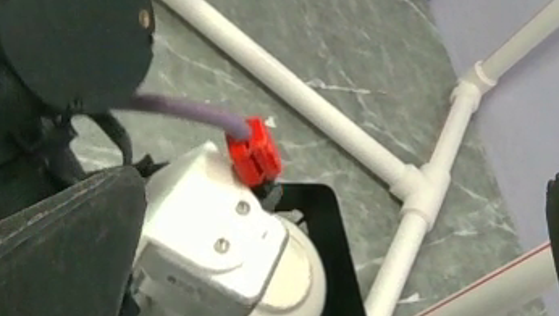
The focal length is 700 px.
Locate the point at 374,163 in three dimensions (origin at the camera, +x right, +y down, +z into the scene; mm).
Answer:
(92, 5, 669)

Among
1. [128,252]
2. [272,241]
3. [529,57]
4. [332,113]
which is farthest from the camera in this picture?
[529,57]

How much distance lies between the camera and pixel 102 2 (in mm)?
214

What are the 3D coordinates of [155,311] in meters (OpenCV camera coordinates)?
(-0.085, 0.108, 0.524)

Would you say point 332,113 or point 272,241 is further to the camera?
point 332,113

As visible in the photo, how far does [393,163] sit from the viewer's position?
667mm

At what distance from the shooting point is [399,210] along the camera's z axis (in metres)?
0.66

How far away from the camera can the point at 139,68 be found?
226mm

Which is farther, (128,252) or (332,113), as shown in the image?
(332,113)

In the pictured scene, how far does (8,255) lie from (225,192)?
156 millimetres

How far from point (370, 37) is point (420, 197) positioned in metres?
0.21

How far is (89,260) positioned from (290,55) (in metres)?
0.59

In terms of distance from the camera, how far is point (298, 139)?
66.1 cm

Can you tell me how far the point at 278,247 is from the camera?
10.08 inches

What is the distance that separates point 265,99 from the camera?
667mm

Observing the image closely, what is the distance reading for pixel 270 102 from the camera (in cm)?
66.7

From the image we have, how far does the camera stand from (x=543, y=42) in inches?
28.45

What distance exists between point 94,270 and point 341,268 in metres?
0.43

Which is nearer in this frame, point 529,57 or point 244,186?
point 244,186

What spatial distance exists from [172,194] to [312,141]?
0.42 m

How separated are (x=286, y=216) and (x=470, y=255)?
0.22 m

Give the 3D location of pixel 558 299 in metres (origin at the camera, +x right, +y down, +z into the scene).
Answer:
(0.285, 0.145, 0.700)

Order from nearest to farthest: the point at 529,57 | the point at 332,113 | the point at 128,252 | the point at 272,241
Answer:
the point at 128,252 → the point at 272,241 → the point at 332,113 → the point at 529,57
